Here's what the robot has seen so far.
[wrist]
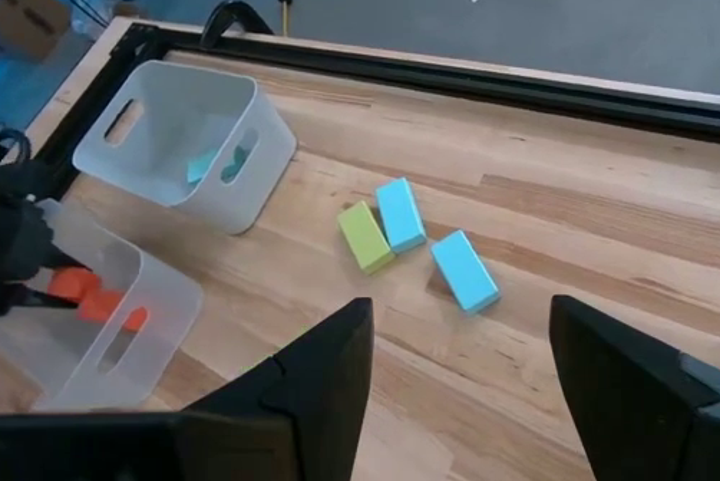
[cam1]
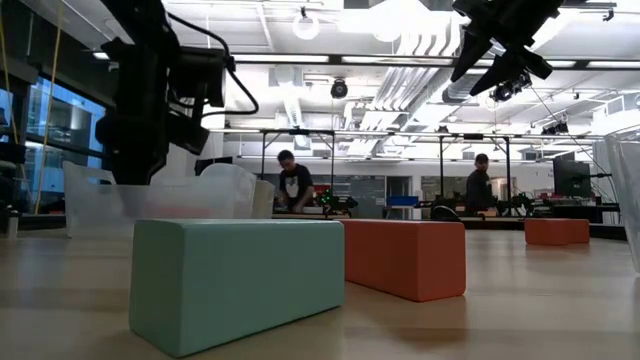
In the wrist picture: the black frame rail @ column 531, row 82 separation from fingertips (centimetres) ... 34.9
